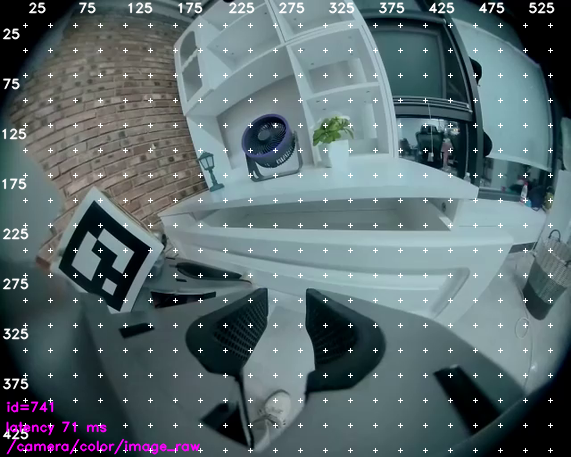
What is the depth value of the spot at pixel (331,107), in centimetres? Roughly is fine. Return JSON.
{"answer_cm": 49}
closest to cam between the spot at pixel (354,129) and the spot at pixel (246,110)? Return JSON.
{"answer": "spot at pixel (354,129)"}
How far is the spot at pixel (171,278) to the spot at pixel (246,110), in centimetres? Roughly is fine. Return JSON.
{"answer_cm": 103}
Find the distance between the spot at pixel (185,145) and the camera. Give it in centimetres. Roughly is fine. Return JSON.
{"answer_cm": 73}
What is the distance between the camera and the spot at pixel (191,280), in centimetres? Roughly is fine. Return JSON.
{"answer_cm": 11}
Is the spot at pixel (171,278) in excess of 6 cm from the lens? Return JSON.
{"answer": true}
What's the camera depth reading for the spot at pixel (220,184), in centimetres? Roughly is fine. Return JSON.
{"answer_cm": 61}
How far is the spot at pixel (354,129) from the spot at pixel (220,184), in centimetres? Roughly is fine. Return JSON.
{"answer_cm": 74}
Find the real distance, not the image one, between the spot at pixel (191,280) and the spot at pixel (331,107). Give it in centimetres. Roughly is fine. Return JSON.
{"answer_cm": 77}
